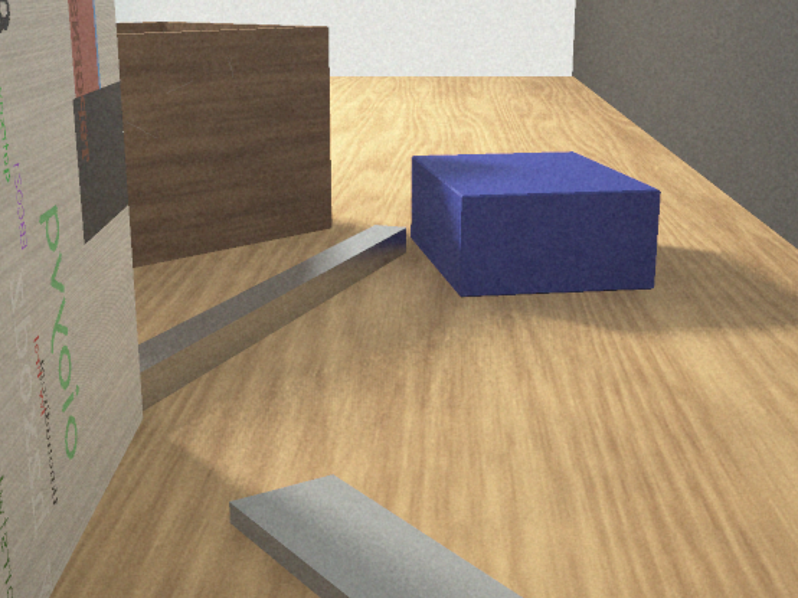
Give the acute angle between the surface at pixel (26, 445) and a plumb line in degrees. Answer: 0 degrees.
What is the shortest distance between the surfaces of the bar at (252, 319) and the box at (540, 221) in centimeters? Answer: 0.8 centimeters.
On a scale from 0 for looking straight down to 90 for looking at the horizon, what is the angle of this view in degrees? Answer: 75 degrees.
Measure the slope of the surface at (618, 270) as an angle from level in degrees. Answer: 90 degrees.
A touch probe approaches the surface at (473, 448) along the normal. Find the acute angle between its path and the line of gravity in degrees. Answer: 0 degrees.
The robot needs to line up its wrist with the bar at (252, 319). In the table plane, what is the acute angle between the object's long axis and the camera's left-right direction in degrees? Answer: 69 degrees.
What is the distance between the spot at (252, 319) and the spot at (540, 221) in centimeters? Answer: 13.6 centimeters.
